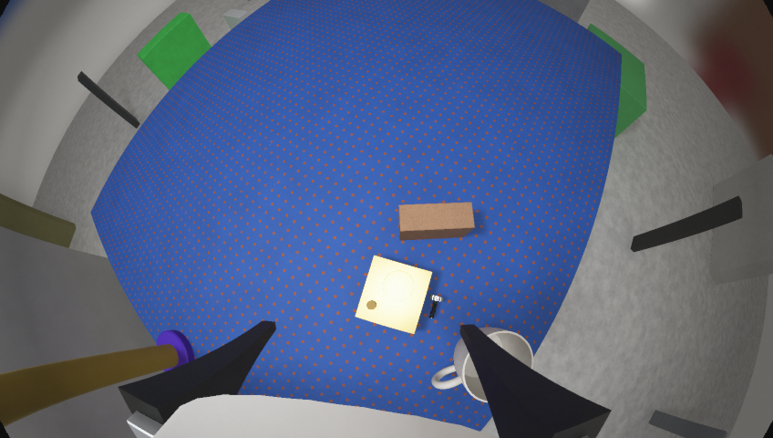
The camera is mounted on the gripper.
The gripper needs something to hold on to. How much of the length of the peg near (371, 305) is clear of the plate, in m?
About 0.011 metres
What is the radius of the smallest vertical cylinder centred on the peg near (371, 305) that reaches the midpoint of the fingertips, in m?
About 0.016 metres
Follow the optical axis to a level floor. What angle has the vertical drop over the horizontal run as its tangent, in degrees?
About 75°
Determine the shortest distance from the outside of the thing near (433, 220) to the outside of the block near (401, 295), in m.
About 0.034 metres
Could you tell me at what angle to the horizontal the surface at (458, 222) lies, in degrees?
About 0°
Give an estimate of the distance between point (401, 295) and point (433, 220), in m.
About 0.104 metres
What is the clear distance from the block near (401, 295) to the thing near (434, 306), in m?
About 0.008 metres
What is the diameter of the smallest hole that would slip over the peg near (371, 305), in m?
About 0.012 metres
